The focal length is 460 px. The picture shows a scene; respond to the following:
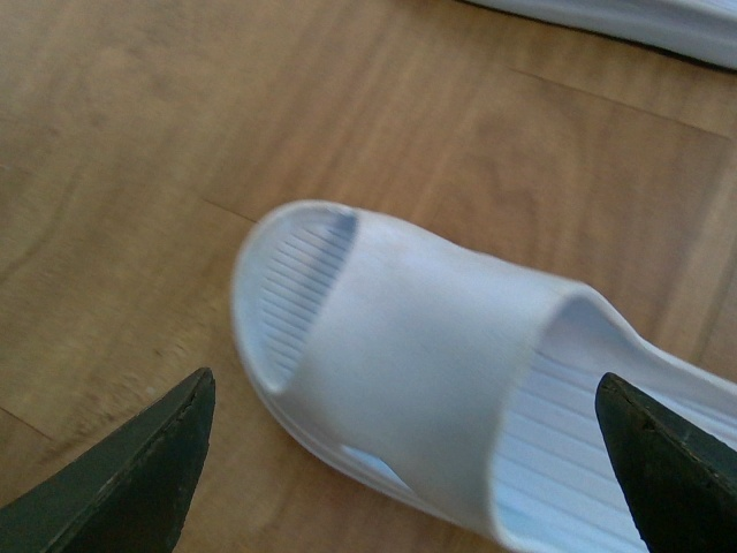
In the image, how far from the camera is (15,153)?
297mm

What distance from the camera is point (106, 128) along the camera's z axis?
293mm

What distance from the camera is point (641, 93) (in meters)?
0.24

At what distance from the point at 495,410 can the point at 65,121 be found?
1.054 ft

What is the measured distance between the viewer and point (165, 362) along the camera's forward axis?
0.24m

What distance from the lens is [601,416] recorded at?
9.9 cm

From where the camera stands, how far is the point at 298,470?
0.22 m

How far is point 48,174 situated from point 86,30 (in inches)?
4.29

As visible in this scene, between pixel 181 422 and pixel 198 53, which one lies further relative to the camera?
pixel 198 53

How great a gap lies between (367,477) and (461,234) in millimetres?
127

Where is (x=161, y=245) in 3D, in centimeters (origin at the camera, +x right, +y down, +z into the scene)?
(-11.9, -2.0, 26.2)

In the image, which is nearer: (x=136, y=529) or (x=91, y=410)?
(x=136, y=529)

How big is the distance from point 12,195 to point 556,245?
0.33m

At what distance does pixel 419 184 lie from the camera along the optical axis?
9.82 inches

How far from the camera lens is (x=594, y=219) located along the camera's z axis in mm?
231

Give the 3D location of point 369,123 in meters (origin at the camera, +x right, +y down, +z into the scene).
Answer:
(0.000, -0.091, 0.264)

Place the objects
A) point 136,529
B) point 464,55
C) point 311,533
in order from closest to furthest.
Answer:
point 136,529
point 311,533
point 464,55
